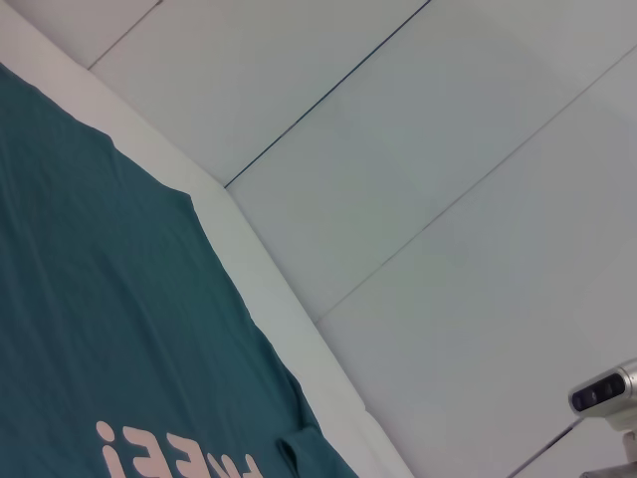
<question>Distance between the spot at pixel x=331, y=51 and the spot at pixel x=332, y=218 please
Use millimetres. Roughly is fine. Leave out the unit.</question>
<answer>326</answer>
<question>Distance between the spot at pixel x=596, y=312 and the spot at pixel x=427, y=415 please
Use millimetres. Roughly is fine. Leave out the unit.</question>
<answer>284</answer>
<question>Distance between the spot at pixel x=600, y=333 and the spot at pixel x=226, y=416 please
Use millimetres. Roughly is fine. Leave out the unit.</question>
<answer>593</answer>
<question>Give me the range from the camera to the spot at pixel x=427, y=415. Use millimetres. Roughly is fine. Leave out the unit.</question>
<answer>914</answer>
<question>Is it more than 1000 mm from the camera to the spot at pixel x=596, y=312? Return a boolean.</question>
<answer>false</answer>
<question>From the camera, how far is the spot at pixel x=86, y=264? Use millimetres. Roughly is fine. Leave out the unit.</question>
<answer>469</answer>
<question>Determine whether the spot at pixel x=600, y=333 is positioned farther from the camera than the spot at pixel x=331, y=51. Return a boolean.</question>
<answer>false</answer>
